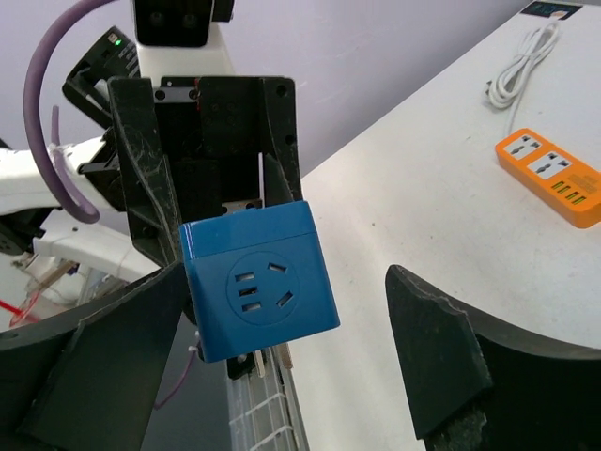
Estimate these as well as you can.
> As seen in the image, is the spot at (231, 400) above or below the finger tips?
below
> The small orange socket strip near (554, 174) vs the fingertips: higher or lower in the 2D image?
higher
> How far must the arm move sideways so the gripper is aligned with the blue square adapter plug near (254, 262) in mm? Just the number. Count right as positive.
-13
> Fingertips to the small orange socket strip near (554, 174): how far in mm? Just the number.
414
